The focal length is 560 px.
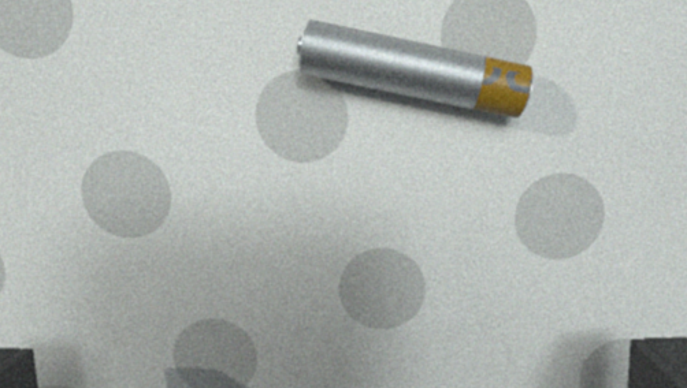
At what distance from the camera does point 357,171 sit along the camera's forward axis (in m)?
0.120

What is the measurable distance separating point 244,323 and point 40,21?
0.076 m

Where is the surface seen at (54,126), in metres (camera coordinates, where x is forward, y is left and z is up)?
(0.123, 0.060, 0.014)

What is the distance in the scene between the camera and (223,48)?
0.116 meters

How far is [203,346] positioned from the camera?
0.432 feet

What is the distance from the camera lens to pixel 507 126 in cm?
11.5

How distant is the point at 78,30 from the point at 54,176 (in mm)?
31

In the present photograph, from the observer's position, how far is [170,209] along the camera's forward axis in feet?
0.410

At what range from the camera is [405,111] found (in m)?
0.116

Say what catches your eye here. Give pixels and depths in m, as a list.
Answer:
- battery (413, 68): 0.104 m

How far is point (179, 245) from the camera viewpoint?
0.415 feet

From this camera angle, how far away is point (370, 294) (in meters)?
0.126

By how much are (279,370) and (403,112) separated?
0.066 meters

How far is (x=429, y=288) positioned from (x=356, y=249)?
0.019 metres

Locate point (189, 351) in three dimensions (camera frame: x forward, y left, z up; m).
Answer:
(0.132, 0.035, -0.036)
